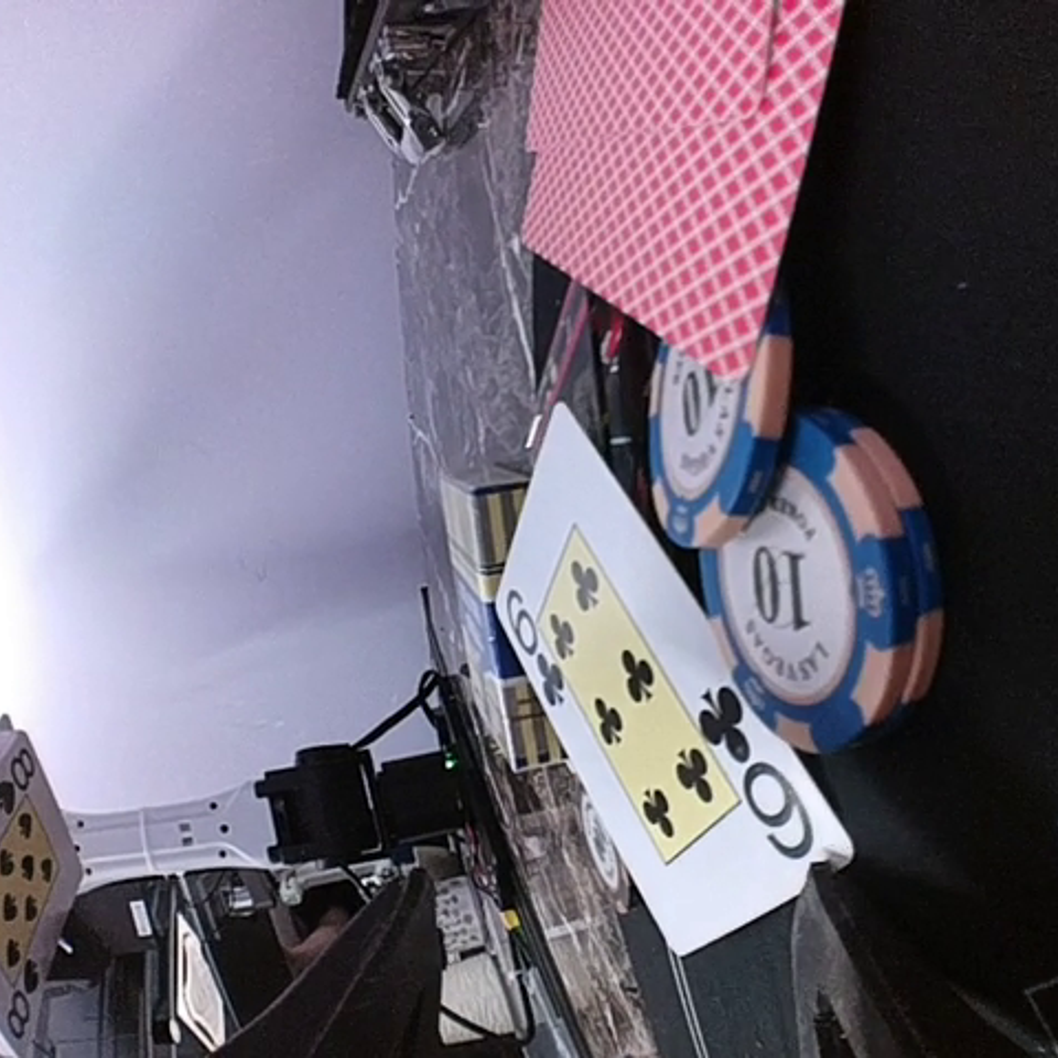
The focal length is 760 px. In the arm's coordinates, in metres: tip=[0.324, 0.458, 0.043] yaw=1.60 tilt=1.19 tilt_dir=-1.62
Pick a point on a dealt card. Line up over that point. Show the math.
Dealt card: pixel (717, 821)
Going straight down, the gripper lands at: (779, 860)
Offset right in the picture: about -0.015 m
Offset up in the picture: about -0.005 m (measured in the arm's xy plane; from this camera angle, the point appears above the landing spot)
Picture right, in the arm's axes = (cos(yaw), sin(yaw)) = (cos(1.60), sin(1.60)) = (-0.029, 1.000)
Picture up, in the arm's axes = (-sin(yaw), cos(yaw)) = (-1.000, -0.029)
Move = offset right * picture right + offset up * picture up = -0.015 * (-0.029, 1.000) + (-0.005) * (-1.000, -0.029) = (0.005, -0.015) m
New position = tip + move = (0.324, 0.458) + (0.005, -0.015) = (0.329, 0.443) m
Length of the move = sqrt(0.005^2 + (-0.015)^2) = 0.016 m
Already lined up (within 0.02 m)? 0.016 < 0.02, so yes
